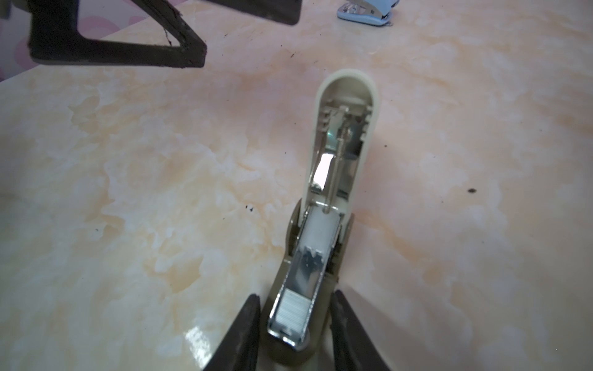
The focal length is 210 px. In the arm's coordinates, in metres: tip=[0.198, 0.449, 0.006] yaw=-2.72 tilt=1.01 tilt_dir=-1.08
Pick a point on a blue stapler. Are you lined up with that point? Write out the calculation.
Blue stapler: pixel (371, 12)
Where the gripper would land if lowered straight down: (292, 304)
Error right in the picture ~ 0.082 m
Error up in the picture ~ 0.245 m
Picture right, in the arm's axes = (cos(yaw), sin(yaw)) = (cos(-2.72), sin(-2.72)) = (-0.912, -0.409)
Picture up, in the arm's axes = (-sin(yaw), cos(yaw)) = (0.409, -0.912)
Move = error right * picture right + error up * picture up = 0.082 * (-0.912, -0.409) + 0.245 * (0.409, -0.912) = (0.025, -0.257) m
New position = tip + move = (0.198, 0.449) + (0.025, -0.257) = (0.223, 0.192) m
Length of the move = sqrt(0.025**2 + (-0.257)**2) = 0.258 m
Lined up (within 0.02 m)? 0.258 >= 0.02, so no
